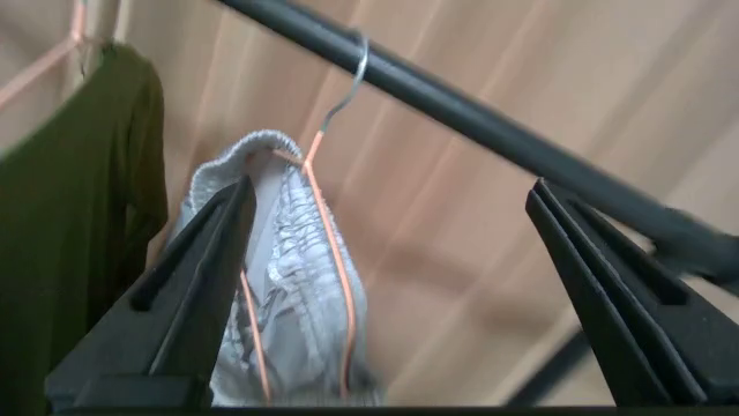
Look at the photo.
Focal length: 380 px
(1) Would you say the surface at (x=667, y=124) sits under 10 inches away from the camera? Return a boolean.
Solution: False
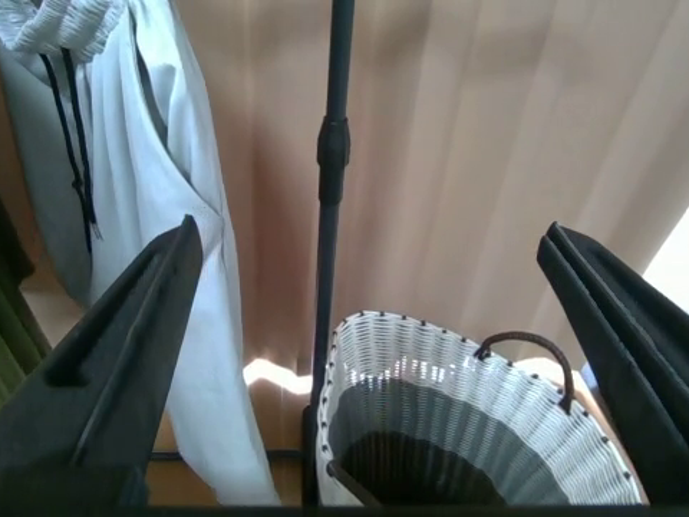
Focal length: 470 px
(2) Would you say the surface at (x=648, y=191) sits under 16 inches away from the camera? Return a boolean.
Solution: False
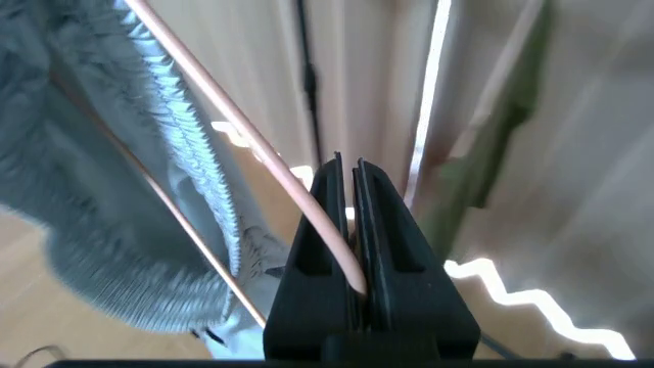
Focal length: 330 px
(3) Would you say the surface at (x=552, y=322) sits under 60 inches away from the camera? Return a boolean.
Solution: True
